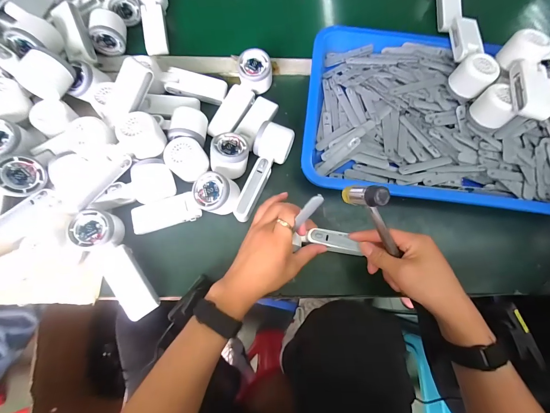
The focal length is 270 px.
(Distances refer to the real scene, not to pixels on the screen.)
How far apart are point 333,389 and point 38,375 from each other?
2.426 ft

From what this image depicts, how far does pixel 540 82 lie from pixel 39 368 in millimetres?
1170

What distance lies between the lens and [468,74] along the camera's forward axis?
0.43 metres

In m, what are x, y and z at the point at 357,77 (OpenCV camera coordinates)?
(0.153, -0.241, 0.499)

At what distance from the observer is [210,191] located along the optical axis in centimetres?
39.0

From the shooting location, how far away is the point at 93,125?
390 millimetres

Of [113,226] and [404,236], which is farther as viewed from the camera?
[113,226]

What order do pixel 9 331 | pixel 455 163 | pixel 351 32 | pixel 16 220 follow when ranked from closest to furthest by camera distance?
pixel 16 220, pixel 455 163, pixel 351 32, pixel 9 331

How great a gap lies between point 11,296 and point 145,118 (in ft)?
1.06

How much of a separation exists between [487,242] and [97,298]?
0.62 metres

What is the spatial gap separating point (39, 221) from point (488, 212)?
683 millimetres

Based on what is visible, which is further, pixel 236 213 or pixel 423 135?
pixel 423 135

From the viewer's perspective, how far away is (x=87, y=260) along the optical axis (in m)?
0.39

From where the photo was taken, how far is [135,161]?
41.0 centimetres

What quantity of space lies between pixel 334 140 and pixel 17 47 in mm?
527

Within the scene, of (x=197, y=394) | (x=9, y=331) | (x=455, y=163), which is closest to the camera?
(x=197, y=394)

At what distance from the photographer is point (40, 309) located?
64.7cm

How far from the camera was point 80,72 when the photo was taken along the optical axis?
441 millimetres

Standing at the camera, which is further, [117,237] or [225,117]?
[225,117]

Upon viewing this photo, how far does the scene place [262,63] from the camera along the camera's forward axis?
0.46m

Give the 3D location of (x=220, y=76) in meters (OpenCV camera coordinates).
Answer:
(-0.105, -0.249, 0.511)

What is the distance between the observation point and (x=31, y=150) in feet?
1.29

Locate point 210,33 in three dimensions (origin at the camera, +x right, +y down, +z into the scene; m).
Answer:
(-0.149, -0.398, 0.615)
